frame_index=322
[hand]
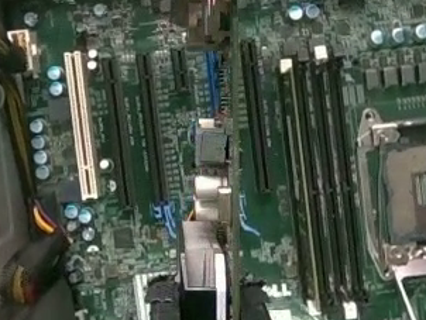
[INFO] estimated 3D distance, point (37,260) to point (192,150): 11.1 cm
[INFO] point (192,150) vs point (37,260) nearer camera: point (37,260)
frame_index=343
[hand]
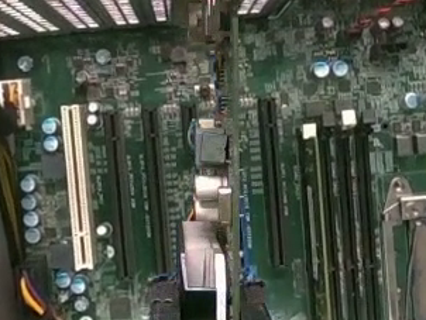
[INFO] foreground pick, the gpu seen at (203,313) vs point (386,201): the gpu seen at (203,313)
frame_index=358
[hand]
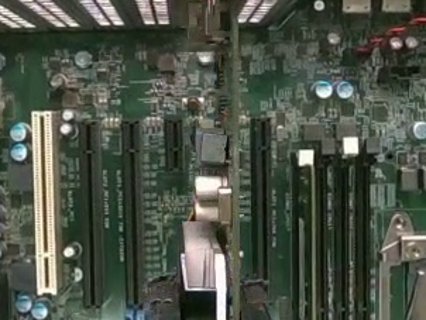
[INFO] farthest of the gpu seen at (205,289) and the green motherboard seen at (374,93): the green motherboard
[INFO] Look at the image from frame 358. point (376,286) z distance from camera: 27.6 cm
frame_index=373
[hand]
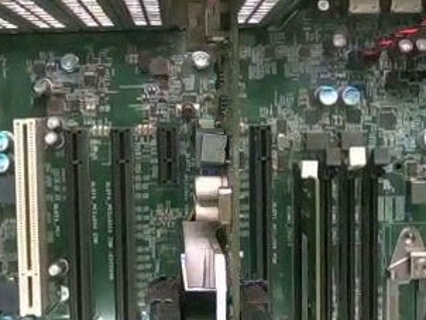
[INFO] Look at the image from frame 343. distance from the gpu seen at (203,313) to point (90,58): 19.0 cm
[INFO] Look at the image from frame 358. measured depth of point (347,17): 26.5 cm
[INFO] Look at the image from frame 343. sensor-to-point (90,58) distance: 29.0 cm
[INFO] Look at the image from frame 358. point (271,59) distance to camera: 26.7 cm
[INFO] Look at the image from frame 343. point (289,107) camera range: 29.7 cm
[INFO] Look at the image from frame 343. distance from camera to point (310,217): 29.7 cm
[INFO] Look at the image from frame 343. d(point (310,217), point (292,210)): 1.0 cm
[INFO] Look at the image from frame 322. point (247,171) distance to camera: 33.2 cm
